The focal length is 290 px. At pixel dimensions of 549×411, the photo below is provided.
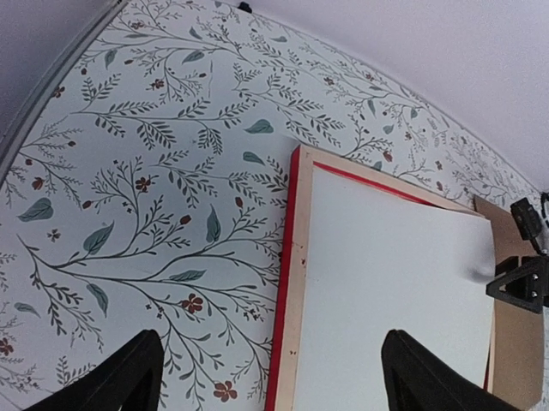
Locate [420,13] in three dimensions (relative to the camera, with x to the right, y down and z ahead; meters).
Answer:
(0.223, -0.282, 0.336)

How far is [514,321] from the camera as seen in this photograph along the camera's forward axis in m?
0.356

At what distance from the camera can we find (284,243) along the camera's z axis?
25.4cm

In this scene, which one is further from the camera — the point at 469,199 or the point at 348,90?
the point at 469,199

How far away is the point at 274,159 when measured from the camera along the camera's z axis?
287 millimetres

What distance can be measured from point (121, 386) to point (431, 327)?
1.027 feet

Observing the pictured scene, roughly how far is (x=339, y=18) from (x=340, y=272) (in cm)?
36.8

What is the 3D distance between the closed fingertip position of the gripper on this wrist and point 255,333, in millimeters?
139

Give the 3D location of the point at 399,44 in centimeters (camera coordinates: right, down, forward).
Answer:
(20.6, -25.5, 39.6)

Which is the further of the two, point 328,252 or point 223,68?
point 223,68

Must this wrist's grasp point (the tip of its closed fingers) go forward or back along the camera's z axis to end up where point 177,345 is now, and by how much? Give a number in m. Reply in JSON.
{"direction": "forward", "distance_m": 0.102}

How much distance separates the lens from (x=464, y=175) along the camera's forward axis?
42.6cm

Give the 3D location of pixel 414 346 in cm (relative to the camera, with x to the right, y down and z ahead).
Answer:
(4.4, 4.5, 7.6)

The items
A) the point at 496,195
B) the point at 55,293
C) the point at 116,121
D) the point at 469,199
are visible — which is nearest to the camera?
the point at 55,293

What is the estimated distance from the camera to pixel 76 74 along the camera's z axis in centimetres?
23.9

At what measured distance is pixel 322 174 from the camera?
29.0 centimetres

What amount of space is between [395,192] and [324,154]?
10.2cm

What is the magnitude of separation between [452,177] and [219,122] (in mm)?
365

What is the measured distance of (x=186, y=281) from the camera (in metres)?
0.216

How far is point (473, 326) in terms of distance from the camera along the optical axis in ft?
0.941

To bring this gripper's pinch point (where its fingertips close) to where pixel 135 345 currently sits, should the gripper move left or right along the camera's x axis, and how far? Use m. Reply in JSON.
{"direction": "left", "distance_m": 0.043}

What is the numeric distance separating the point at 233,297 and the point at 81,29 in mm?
399

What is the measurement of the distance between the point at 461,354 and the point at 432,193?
22.3 cm

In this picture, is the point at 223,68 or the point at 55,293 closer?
the point at 55,293

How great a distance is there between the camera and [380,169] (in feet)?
1.125

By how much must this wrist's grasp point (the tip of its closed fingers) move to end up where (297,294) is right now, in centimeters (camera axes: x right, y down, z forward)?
(2.0, 2.4, 13.5)

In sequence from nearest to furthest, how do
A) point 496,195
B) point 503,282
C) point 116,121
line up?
1. point 116,121
2. point 503,282
3. point 496,195
